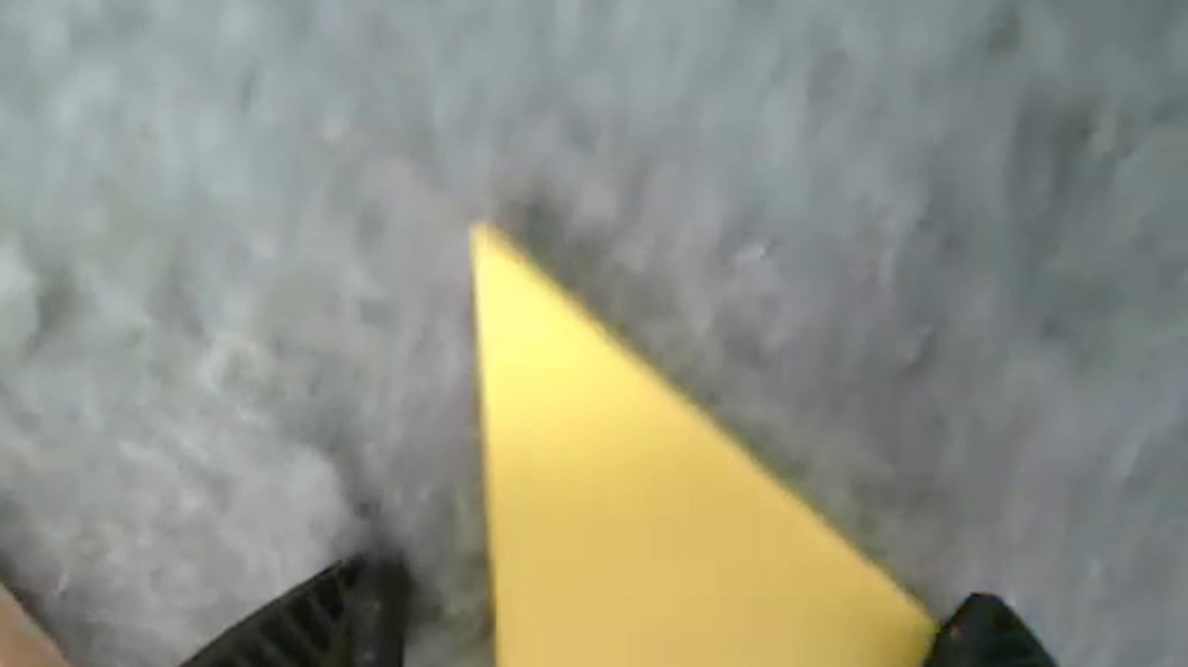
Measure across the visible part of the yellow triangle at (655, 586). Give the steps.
Actual size: about 4.2 cm
Edges: (494, 596), (881, 573)
Size in the image = sqrt((881 - 494)^2 + (596 - 573)^2) = 388 px
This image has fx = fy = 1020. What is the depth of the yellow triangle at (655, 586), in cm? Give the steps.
Depth = focal length * actual size / size in the image = 1020 * 4.2 / 388 = 11.0 cm
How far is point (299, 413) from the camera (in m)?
0.11
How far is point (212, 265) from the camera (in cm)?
10.4
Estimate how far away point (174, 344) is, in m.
0.11
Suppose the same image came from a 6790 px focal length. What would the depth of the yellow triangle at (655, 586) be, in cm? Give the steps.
Depth = focal length * actual size / size in the image = 6790 * 4.2 / 388 = 73.5 cm
